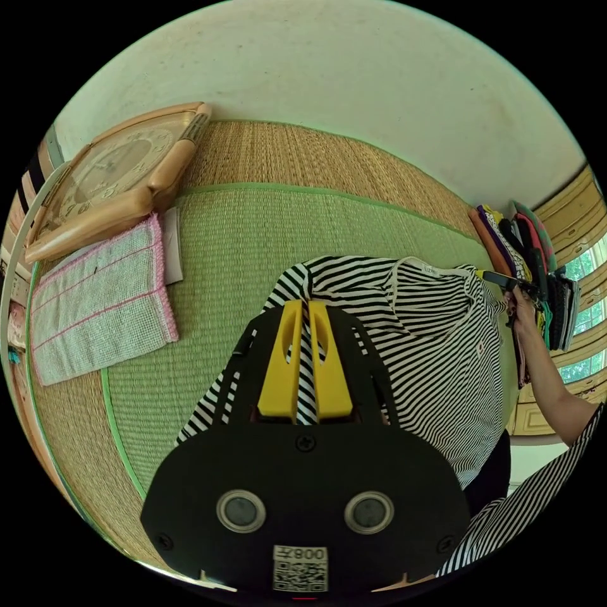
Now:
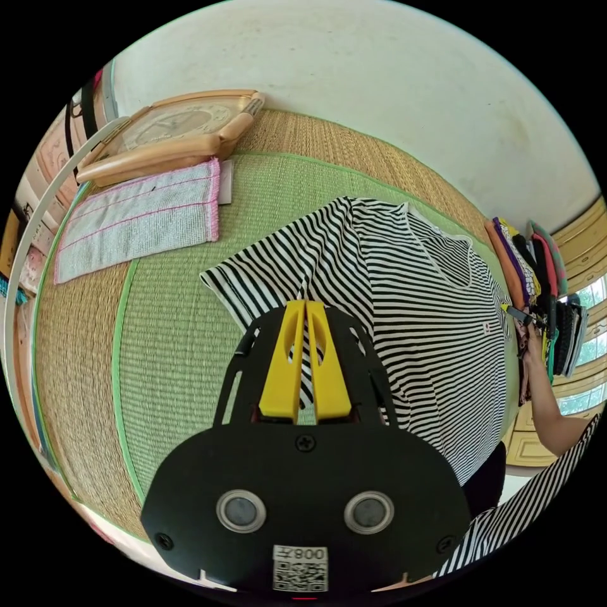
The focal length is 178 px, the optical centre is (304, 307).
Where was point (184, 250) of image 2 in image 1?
[147, 356]
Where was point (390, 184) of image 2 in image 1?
[371, 197]
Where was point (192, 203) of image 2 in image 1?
[137, 296]
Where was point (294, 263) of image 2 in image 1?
hidden
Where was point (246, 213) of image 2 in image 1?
[205, 289]
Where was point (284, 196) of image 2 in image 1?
[247, 252]
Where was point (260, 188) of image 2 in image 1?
[216, 246]
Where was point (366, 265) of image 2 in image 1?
hidden
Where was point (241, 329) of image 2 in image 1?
hidden
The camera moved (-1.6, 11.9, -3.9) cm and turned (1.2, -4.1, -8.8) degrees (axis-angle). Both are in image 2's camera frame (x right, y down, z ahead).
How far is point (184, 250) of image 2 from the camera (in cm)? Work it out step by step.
In image 1: (147, 356)
Lens distortion: too large to triangulate
Depth ≈ 22.0 cm
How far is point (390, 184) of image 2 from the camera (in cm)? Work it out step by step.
In image 1: (371, 197)
Lens distortion: too large to triangulate
Depth ≈ 39.4 cm
